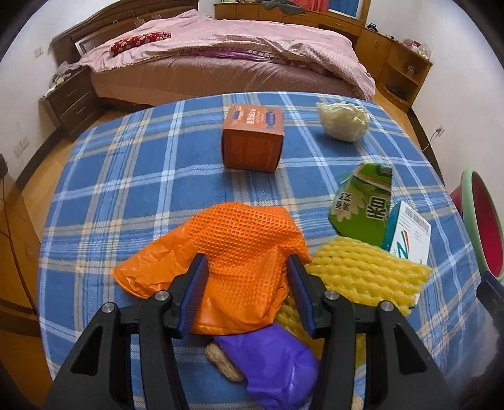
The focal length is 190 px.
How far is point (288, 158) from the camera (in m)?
0.185
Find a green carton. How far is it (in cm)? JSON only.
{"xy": [363, 202], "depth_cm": 12.8}
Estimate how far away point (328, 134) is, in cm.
20.3
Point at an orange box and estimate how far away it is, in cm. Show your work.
Pixel: (252, 142)
Edges: (221, 134), (283, 140)
Size in the image = √((283 - 221)² + (140 - 134)²) = 62 px
Real size ≈ 4.8 cm
Distance = focal length · real size / size in the image = 190 · 4.8 / 62 = 14.7 cm
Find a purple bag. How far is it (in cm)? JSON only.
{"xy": [274, 368], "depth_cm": 6.6}
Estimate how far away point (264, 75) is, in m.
0.626
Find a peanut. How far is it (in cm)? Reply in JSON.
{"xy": [224, 367], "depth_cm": 8.6}
